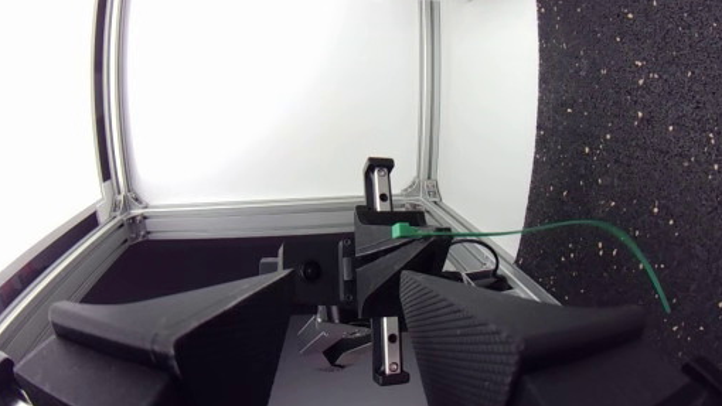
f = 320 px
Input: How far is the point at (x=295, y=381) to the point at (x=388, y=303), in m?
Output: Best guess: 1.407 meters.
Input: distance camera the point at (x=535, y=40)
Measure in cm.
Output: Roughly 35.5 centimeters from the viewpoint.
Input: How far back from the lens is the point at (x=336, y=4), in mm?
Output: Maybe 624 millimeters.
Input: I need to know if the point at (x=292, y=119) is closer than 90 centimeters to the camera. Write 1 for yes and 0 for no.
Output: 1
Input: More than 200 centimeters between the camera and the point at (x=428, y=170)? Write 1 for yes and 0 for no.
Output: 0
